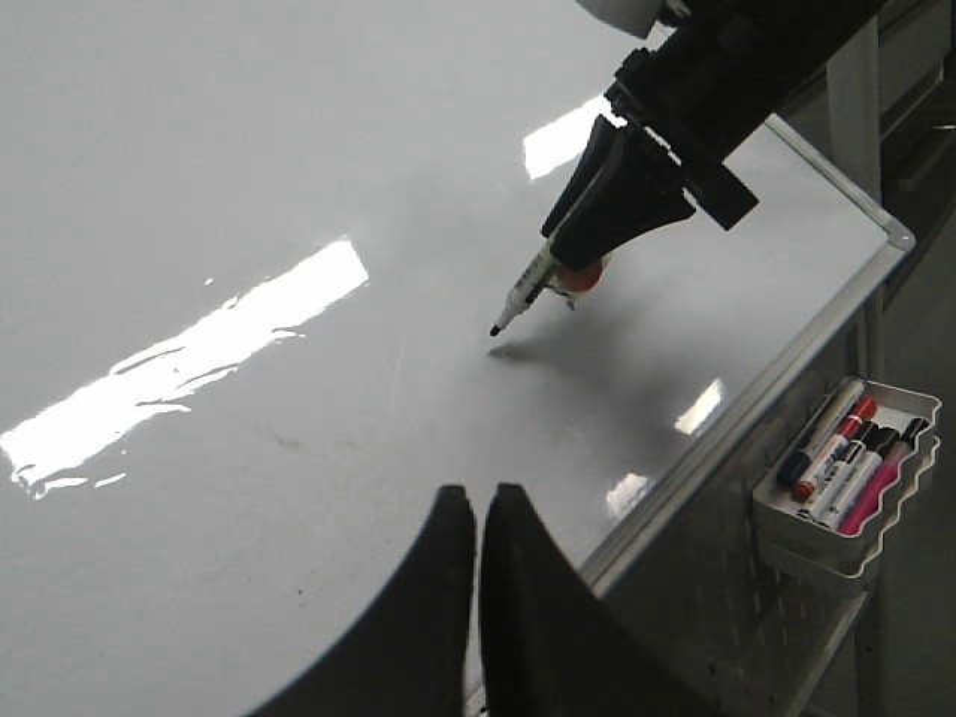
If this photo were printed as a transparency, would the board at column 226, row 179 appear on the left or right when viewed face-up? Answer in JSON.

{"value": "left"}

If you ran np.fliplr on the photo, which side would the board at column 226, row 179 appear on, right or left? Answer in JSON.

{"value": "right"}

